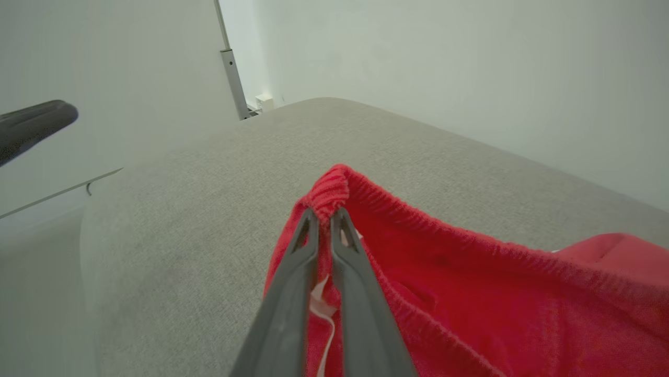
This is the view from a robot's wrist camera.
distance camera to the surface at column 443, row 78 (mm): 524
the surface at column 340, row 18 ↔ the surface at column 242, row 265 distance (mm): 701
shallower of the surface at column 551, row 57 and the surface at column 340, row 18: surface at column 551, row 57
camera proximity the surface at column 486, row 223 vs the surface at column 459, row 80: surface at column 486, row 223
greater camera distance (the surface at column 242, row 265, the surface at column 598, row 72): surface at column 598, row 72
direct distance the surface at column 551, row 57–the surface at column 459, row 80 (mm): 152
